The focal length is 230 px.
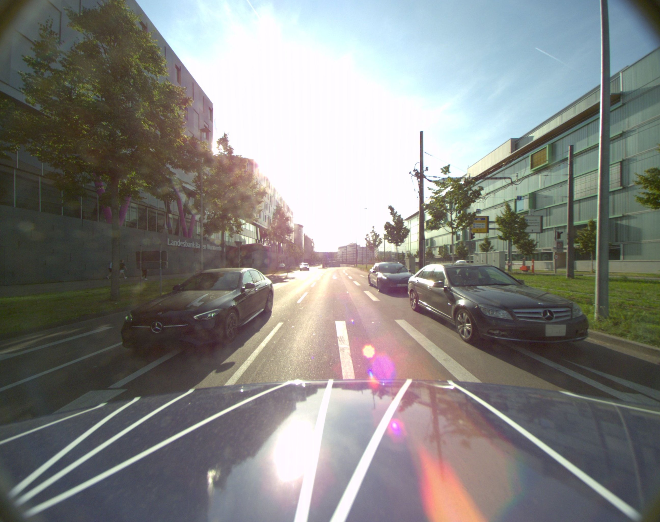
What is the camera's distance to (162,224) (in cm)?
2882

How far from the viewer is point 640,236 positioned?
2849 centimetres

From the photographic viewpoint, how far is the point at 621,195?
99.5 ft

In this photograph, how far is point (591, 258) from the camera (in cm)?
2928

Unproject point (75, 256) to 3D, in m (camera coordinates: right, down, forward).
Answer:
(-19.75, -0.52, 17.88)

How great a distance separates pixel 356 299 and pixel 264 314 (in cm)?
436

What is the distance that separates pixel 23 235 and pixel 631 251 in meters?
59.6

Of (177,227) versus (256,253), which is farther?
(256,253)

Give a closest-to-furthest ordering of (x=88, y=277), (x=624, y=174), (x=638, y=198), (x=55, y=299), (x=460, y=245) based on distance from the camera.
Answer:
(x=55, y=299) < (x=638, y=198) < (x=88, y=277) < (x=624, y=174) < (x=460, y=245)

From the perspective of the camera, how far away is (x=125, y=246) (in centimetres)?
2221

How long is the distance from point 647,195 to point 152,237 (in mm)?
37784

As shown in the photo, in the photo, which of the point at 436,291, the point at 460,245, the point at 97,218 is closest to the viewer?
the point at 436,291

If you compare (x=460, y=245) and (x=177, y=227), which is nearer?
(x=177, y=227)

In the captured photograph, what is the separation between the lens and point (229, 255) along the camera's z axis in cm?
5114

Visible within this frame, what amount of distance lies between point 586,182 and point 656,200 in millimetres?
33415

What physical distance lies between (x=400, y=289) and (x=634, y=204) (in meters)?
12.9

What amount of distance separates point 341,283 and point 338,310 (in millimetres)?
8974

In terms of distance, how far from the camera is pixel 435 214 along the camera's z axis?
12112mm

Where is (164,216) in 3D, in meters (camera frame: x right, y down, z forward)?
(-21.06, -5.88, 29.24)

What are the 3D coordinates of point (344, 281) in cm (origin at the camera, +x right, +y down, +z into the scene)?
(104, 147, 1873)

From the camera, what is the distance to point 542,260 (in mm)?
41773

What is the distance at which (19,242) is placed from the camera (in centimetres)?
1471

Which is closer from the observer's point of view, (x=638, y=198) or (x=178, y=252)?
(x=638, y=198)
